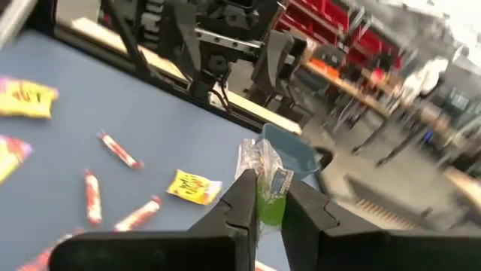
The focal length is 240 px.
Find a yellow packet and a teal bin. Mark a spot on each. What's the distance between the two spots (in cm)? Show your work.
Yellow packet: pixel (192, 187), depth ≈ 39.0 cm
Teal bin: pixel (299, 156), depth ≈ 64.4 cm
Difference across the image ≈ 23.3 cm
Depth difference = 64.4 − 39.0 = 25.4 cm
Distance = √(difference across the image² + depth difference²) = √(23.3² + 25.4²) = 34.5 cm
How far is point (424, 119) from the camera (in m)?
3.427
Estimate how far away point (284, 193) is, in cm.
8.5
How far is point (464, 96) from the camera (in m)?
4.061
